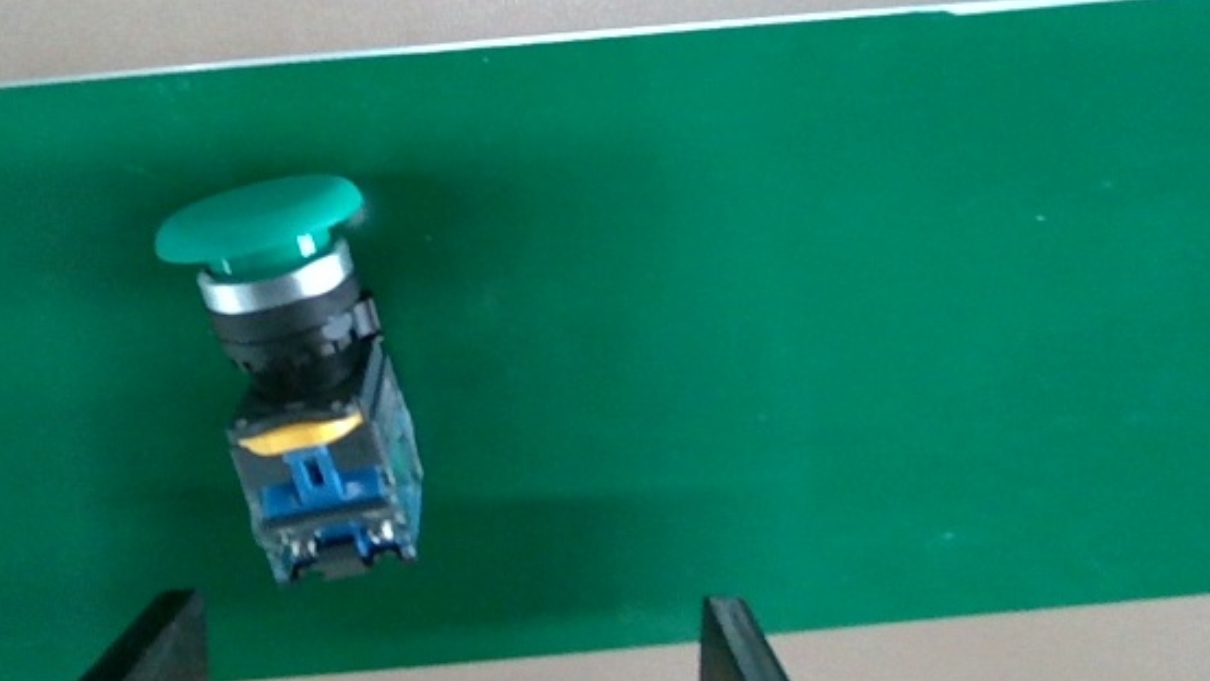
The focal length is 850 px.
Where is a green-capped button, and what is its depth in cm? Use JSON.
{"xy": [252, 232], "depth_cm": 15.7}
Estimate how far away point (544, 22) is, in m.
0.23
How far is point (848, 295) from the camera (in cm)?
18.9
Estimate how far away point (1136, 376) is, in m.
0.20
